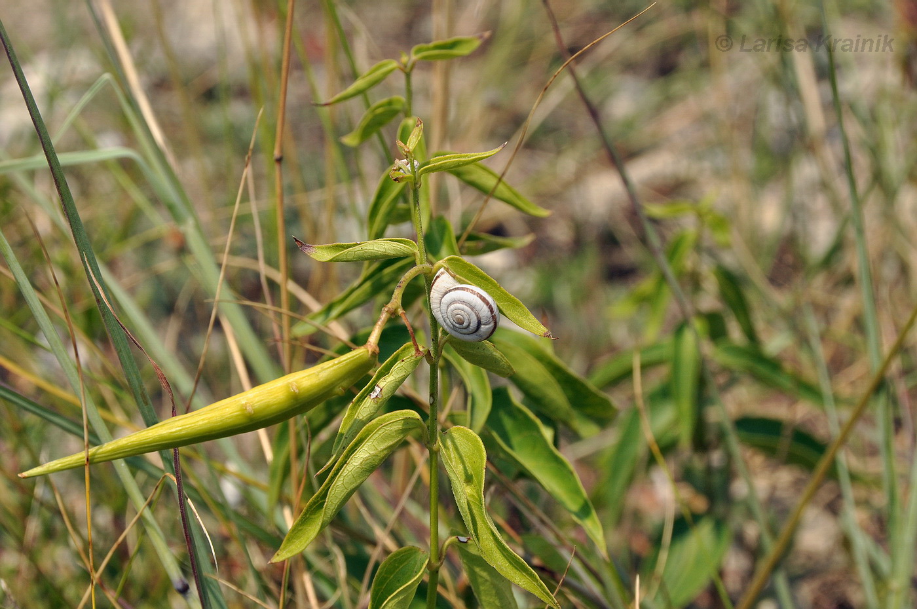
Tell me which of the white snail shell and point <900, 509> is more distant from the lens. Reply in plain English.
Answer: My answer is point <900, 509>.
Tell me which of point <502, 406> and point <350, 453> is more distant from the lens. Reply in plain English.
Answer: My answer is point <502, 406>.
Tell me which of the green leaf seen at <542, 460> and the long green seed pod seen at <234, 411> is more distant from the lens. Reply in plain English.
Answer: My answer is the green leaf.
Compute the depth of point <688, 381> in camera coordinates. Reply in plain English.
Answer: 10.5 inches.
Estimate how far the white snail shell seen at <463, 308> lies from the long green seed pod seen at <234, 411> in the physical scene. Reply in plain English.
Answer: About 1.6 inches apart.
